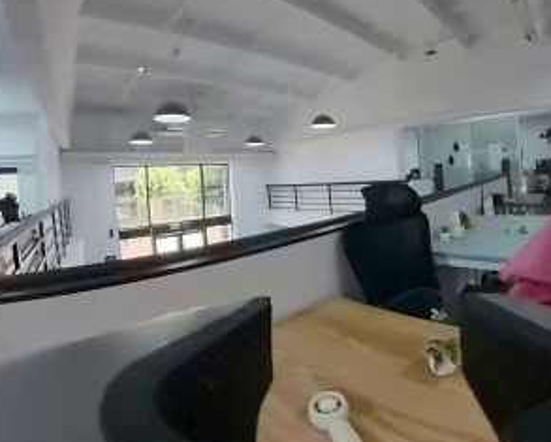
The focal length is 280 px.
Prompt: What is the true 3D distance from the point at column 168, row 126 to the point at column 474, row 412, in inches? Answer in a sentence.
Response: From the point at column 168, row 126 to the point at column 474, row 412 it is 292.4 in.

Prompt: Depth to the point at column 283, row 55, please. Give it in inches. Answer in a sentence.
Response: In camera coordinates, the point at column 283, row 55 has a depth of 197.8 in.

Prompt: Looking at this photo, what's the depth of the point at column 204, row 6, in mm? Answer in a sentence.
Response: The distance between the lens and the point at column 204, row 6 is 3647 mm.

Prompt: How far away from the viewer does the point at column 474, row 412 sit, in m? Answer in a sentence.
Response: From the lens, the point at column 474, row 412 is about 0.408 m away.

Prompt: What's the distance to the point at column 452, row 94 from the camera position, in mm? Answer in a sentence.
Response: The range from the camera to the point at column 452, row 94 is 4389 mm.

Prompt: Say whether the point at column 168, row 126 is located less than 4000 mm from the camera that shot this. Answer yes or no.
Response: no

